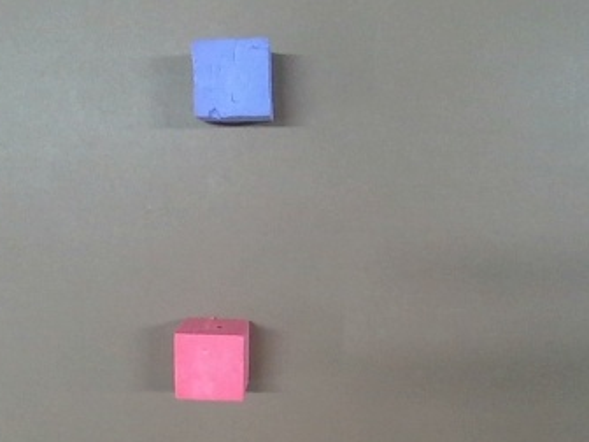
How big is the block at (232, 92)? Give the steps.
True span ~ 6.4 cm
Endpoints: (230, 40), (234, 124)
Span in pixels = sqrt((234 - 230)**2 + (124 - 40)**2) = 84 px
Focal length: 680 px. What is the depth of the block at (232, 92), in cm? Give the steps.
Depth = focal length * true span / span in pixels = 680 * 6.4 / 84 = 51.8 cm
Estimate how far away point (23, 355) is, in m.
0.644
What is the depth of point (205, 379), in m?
0.586
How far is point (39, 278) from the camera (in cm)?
62.9
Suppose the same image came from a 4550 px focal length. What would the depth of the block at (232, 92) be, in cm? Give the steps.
Depth = focal length * true span / span in pixels = 4550 * 6.4 / 84 = 346.7 cm
